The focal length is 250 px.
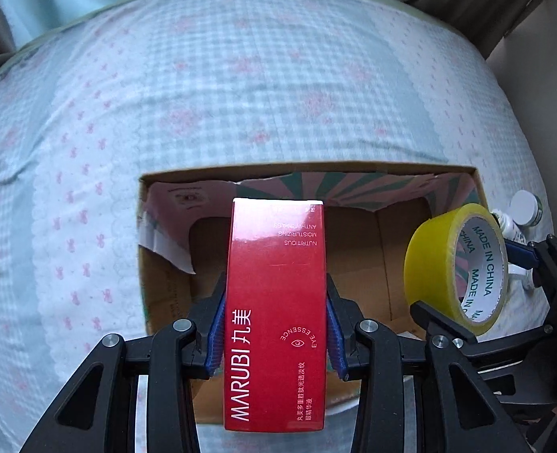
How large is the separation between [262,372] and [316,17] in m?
0.493

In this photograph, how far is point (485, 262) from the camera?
0.149 metres

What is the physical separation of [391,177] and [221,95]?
217 mm

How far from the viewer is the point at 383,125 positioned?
293 mm

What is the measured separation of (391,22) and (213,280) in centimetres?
59.2

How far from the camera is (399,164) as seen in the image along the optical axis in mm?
174

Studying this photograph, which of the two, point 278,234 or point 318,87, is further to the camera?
point 318,87

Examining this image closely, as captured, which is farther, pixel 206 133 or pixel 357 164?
pixel 206 133

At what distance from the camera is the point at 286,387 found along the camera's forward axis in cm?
7.9

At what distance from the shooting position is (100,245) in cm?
21.4

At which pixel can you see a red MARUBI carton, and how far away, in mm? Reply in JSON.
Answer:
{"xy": [276, 292], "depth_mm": 93}

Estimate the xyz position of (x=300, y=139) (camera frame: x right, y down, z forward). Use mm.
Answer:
(26, -99, 270)

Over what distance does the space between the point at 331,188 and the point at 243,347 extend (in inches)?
6.01

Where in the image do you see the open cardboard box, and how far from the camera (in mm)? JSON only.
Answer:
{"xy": [375, 260], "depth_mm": 258}

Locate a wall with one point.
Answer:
[547,51]

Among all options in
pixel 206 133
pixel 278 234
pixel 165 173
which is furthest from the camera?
pixel 206 133

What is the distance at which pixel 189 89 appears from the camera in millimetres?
260

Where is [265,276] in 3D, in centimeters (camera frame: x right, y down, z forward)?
(-0.5, 1.9, 9.4)

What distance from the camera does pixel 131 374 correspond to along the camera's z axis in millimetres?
64

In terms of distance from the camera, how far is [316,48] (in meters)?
0.303
